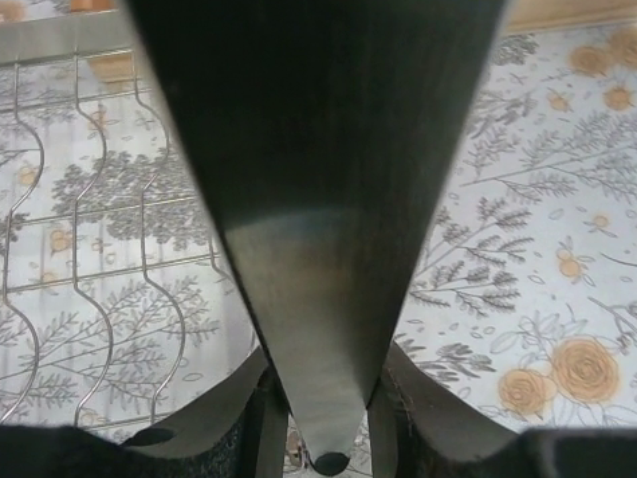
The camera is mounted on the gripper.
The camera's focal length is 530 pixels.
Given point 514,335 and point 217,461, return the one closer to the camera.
Point 217,461, it seems.

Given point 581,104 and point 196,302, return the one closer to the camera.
Point 196,302, it seems.

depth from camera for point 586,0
388 mm from the camera.

